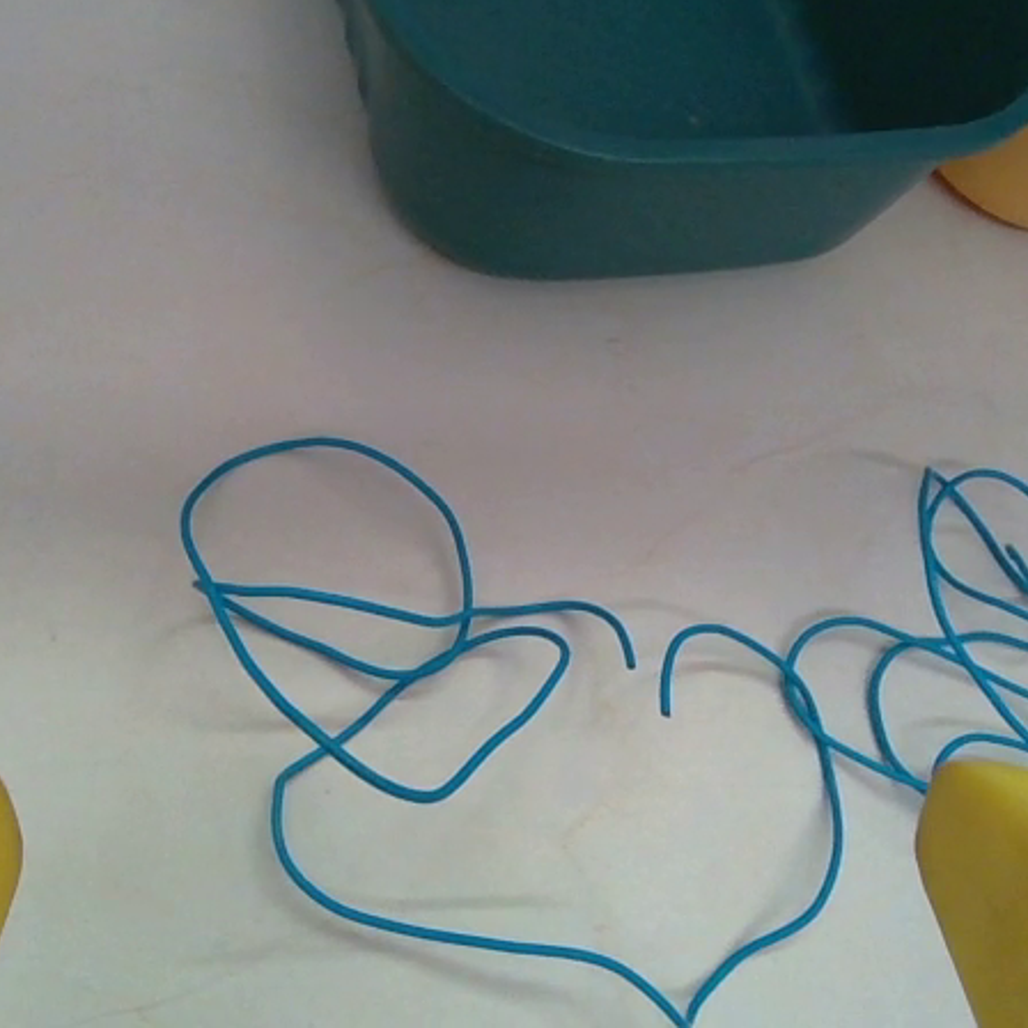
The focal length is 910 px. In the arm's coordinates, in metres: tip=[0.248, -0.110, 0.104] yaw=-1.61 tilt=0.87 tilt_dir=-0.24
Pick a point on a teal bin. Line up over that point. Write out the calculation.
Teal bin: pixel (600, 99)
Where the gripper would land: (360, 831)
Offset right in the image ~ 0.059 m
Offset up in the image ~ 0.189 m
Image right, in the arm's axes = (cos(yaw), sin(yaw)) = (cos(-1.61), sin(-1.61)) = (-0.039, -0.999)
Image up, in the arm's axes = (-sin(yaw), cos(yaw)) = (0.999, -0.039)
Move = offset right * image right + offset up * image up = 0.059 * (-0.039, -0.999) + 0.189 * (0.999, -0.039) = (0.187, -0.066) m
Goal = tip + move = (0.248, -0.110) + (0.187, -0.066) = (0.435, -0.176) m
Length of the move = sqrt(0.187**2 + (-0.066)**2) = 0.198 m
Lined up already (within 0.02 m)? 0.198 >= 0.02, so no
